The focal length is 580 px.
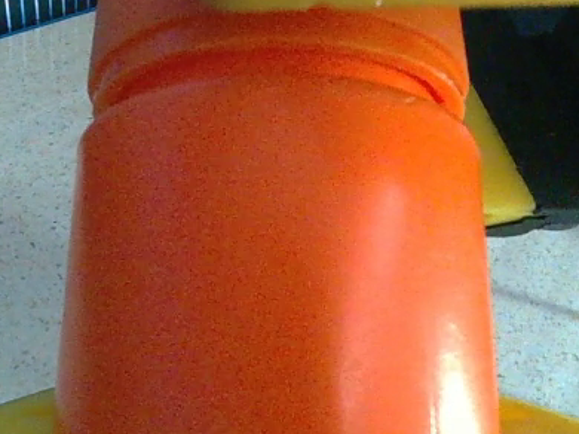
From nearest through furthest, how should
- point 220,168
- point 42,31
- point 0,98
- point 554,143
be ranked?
point 220,168
point 554,143
point 0,98
point 42,31

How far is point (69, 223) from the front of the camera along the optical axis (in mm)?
409

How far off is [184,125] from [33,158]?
0.437 meters

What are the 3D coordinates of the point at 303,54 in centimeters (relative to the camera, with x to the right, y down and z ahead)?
(0.1, -1.7, 6.1)

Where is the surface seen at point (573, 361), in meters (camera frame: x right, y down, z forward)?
(0.201, 0.103, 0.420)

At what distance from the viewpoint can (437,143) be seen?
64 mm

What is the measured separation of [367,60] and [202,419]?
0.136ft

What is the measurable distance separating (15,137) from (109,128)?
0.453 m

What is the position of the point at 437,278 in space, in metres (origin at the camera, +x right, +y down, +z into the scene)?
(0.015, 0.006, 0.062)

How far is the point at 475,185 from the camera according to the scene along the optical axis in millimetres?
71

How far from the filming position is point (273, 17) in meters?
0.061

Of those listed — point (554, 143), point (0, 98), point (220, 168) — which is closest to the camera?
point (220, 168)

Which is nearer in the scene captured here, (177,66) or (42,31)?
(177,66)

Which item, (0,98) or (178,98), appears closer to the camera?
(178,98)

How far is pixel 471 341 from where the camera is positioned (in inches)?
2.52

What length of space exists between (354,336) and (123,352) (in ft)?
0.079

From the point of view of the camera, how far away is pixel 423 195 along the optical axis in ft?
0.201

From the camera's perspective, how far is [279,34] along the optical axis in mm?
61

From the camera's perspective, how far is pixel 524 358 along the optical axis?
1.353ft

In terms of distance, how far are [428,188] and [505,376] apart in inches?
14.80

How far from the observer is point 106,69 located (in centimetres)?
7.2
